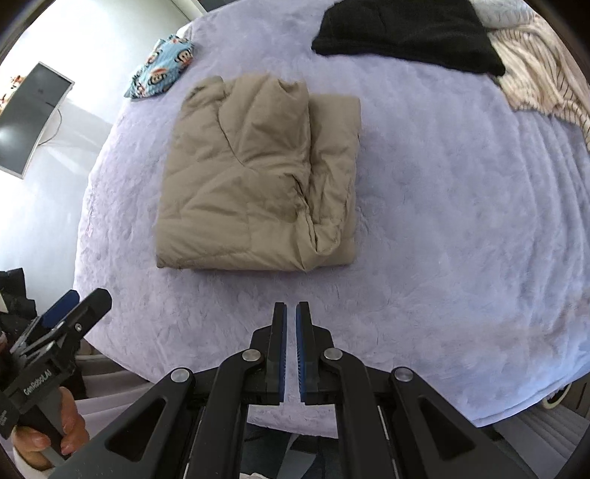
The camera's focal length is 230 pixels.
**More than 19 cm between the camera and the spot at pixel [438, 111]? True or false?**
True

**How much farther off is the spot at pixel [287, 291] than the spot at pixel [330, 195], in centimetres?**
Close to 5.6 cm.

**Judge whether the spot at pixel [375, 319] lies more than 48 cm away from the camera. True or false?**
False

**what depth is the spot at pixel [436, 90] at
(Unit: centimetres)**
31.4 cm from the camera.

**Find out if the spot at pixel [156, 319] is farther than 89 cm from the camera
True or false?**
False

**For this image, determine the depth of the spot at pixel [460, 391]. (Unit: centimetres)**
Approximately 18.8 cm.

